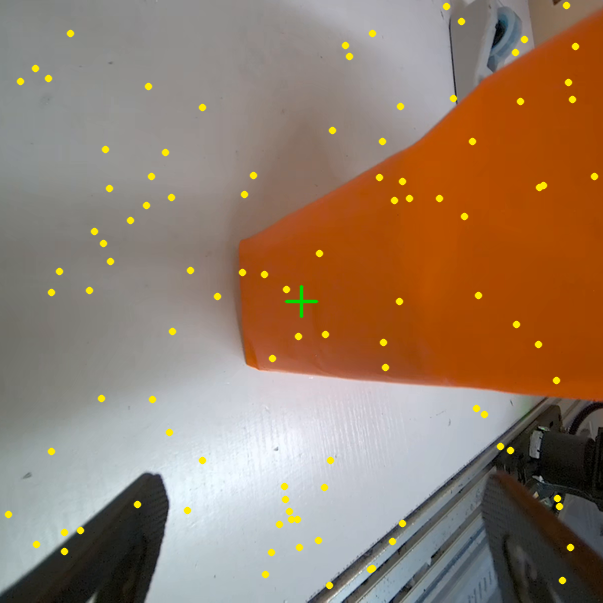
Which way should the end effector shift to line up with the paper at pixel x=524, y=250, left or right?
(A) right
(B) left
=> (A) right
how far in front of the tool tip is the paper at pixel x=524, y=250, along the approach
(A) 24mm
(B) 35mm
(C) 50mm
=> (A) 24mm
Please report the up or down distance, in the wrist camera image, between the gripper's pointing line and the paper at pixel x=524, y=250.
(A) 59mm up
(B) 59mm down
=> (A) 59mm up
